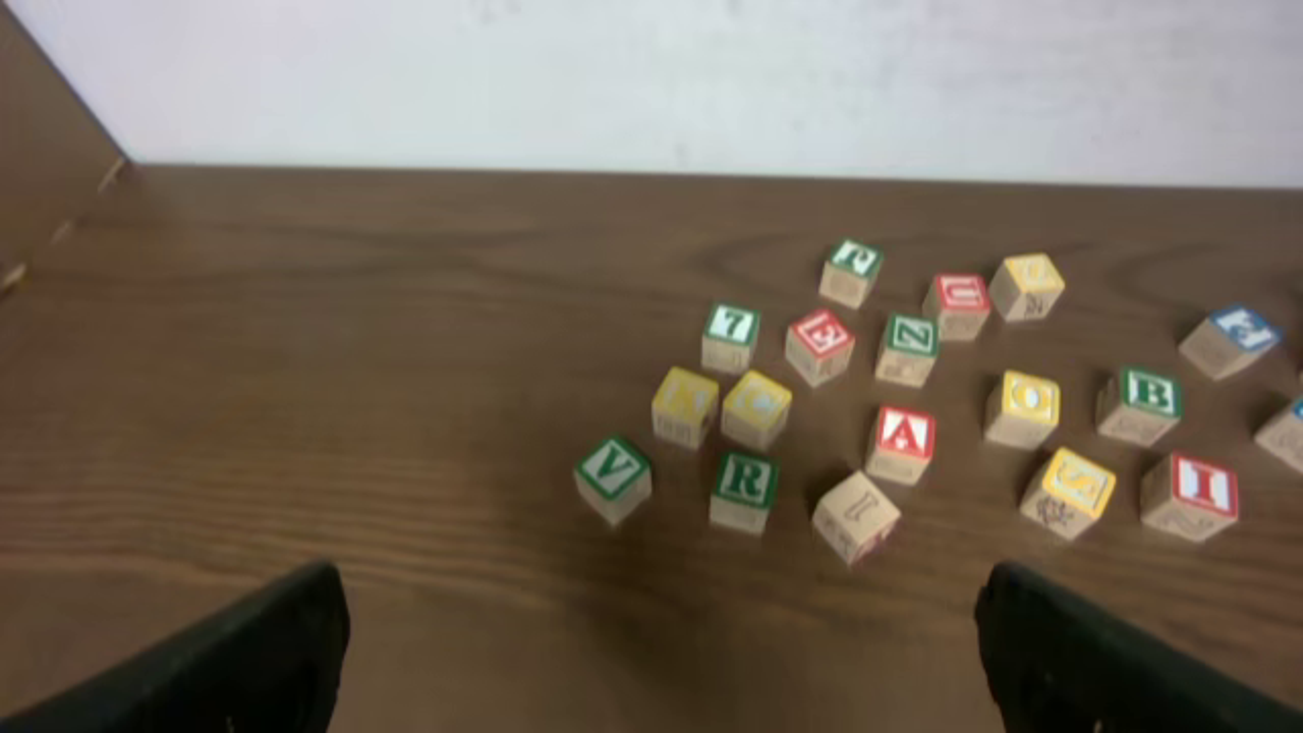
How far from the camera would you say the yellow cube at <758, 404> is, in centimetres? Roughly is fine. 37
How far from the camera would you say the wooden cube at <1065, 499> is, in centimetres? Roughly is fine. 33
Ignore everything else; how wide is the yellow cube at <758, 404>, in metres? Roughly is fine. 0.04
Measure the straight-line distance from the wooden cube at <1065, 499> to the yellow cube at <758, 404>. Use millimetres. 161
